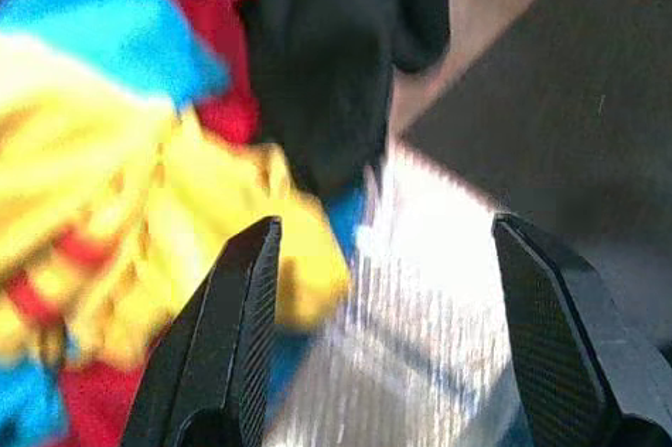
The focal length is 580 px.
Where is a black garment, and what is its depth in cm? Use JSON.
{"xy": [350, 6], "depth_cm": 16.5}
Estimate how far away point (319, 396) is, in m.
0.381
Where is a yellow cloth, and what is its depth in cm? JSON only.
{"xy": [20, 147], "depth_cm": 13.9}
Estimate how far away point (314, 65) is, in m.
0.172
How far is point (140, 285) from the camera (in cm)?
14.5
